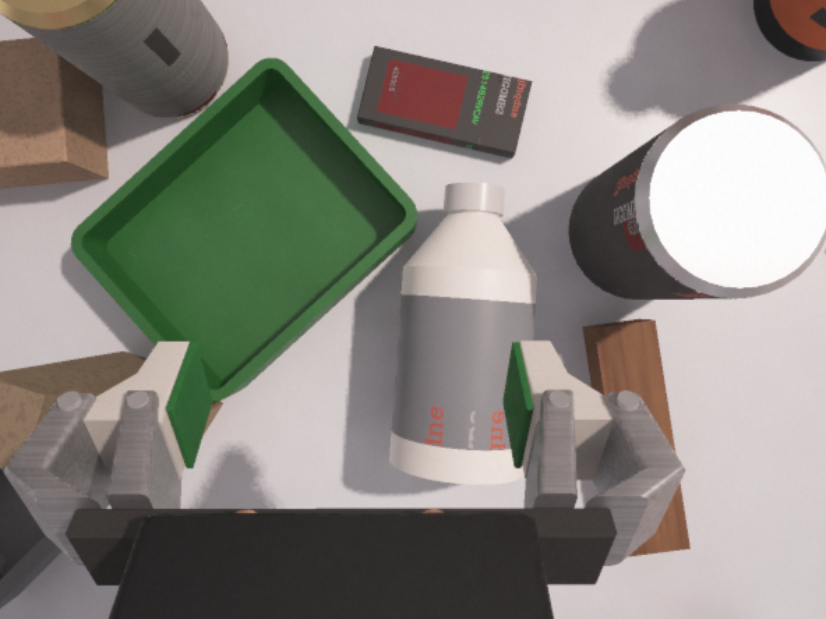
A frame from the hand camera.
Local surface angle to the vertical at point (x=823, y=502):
90°
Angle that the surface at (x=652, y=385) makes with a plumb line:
90°
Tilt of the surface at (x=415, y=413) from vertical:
47°
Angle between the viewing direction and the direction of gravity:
1°
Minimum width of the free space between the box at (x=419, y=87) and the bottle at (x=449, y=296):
27 millimeters
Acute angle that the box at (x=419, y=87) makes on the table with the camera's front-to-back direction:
72°
